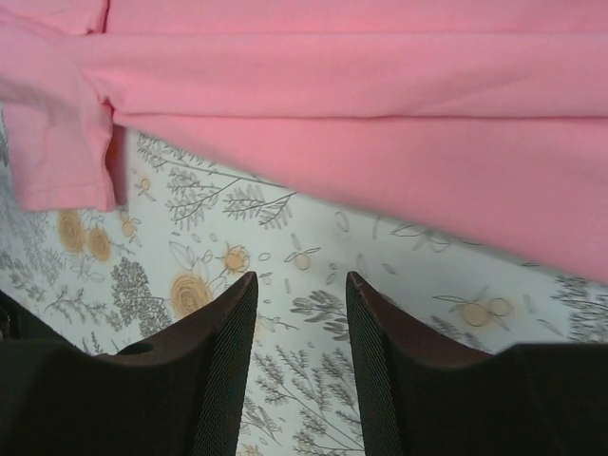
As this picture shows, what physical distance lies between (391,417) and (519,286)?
0.113 meters

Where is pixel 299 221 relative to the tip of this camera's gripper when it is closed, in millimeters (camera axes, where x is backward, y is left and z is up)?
(-52, 1, 25)

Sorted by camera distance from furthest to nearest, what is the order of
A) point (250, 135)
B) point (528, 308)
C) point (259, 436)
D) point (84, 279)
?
point (84, 279)
point (259, 436)
point (250, 135)
point (528, 308)

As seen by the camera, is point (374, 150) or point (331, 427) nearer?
point (374, 150)

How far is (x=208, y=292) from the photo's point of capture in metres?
0.246

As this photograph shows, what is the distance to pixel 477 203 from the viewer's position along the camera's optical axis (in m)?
0.156

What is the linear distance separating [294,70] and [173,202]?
124 millimetres

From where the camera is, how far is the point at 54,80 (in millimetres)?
264

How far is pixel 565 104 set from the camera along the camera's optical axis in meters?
0.135

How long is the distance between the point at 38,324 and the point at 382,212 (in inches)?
15.25

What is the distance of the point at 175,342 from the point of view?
0.079 metres

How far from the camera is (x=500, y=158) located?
149mm

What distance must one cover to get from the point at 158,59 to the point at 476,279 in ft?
0.683

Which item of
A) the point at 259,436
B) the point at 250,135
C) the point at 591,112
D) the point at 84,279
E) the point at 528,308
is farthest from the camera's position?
the point at 84,279

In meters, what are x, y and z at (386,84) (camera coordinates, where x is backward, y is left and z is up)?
(-0.163, -0.036, 0.065)

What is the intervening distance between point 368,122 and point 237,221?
0.316 feet

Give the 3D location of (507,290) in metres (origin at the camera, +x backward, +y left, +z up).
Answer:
(-0.156, -0.086, -0.024)

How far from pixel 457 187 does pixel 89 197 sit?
27.1 centimetres

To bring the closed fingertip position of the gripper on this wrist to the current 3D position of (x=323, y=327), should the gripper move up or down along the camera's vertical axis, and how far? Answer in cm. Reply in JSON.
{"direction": "down", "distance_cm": 3.3}

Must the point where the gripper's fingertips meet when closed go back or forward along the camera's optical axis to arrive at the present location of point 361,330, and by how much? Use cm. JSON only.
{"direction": "back", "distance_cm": 4.6}

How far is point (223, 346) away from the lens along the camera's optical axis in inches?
3.39

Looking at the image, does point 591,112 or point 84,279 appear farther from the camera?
point 84,279

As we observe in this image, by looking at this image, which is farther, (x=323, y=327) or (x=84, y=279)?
(x=84, y=279)

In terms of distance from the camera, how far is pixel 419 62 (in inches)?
6.16

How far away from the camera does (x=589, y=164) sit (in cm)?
13.5

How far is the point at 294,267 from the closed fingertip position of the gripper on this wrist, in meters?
0.059

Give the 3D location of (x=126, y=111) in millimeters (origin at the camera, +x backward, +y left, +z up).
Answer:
(-235, 112, 76)
